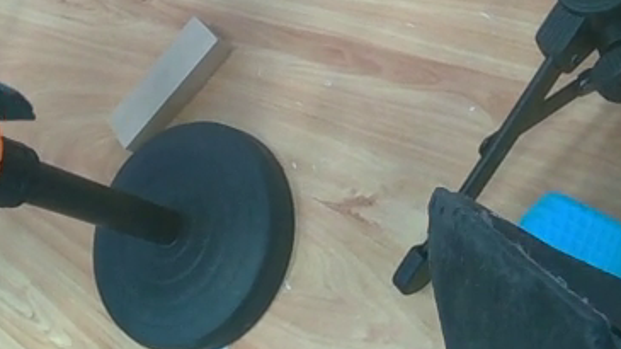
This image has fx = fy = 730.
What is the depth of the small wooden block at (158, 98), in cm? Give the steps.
Real span ≈ 7.6 cm
Edges: (121, 144), (213, 32)
Span in pixels = √((213 − 121)² + (144 − 32)²) = 145 px
Depth = focal length × real span / span in pixels = 730 × 7.6 / 145 = 38.3 cm
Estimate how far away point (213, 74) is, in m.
0.379
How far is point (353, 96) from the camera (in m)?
0.326
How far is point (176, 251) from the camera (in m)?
0.334
